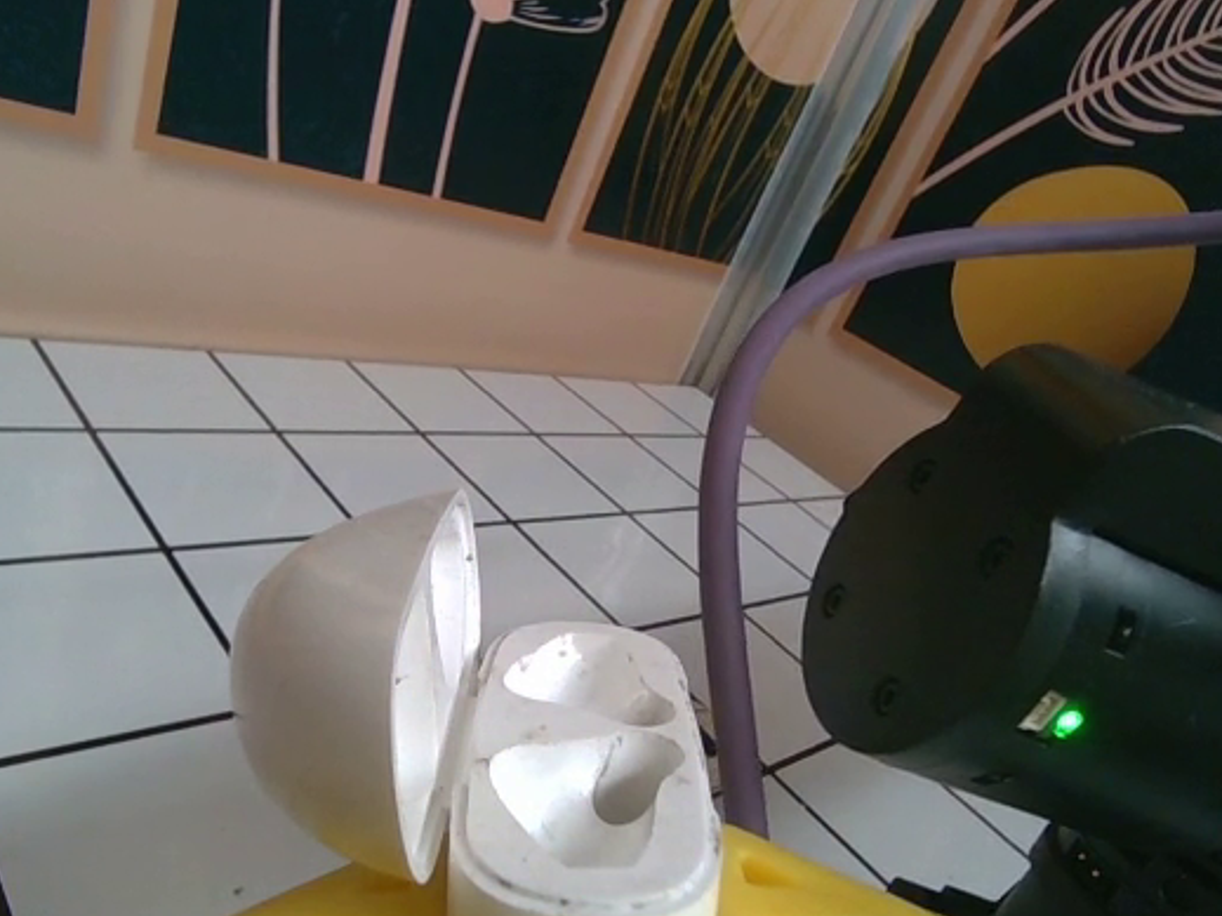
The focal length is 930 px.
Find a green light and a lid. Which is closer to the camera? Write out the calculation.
Green light: pixel (1070, 719), depth ≈ 12.8 cm
Lid: pixel (356, 636), depth ≈ 6.7 cm
Compare the depths: 6.7 < 12.8
Answer: lid
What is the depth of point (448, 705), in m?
0.078
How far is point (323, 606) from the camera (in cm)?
6.9
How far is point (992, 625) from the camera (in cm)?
12.9
